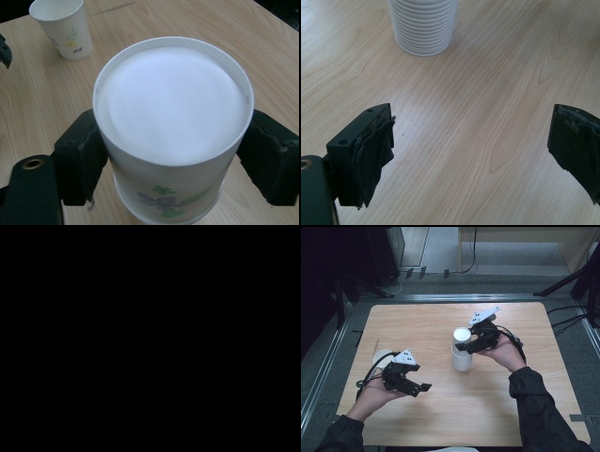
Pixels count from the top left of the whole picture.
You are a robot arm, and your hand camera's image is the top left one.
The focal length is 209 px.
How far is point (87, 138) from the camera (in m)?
0.07
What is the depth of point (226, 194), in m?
0.22
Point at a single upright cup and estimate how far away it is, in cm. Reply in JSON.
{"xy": [62, 24], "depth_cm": 27.5}
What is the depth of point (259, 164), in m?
0.08
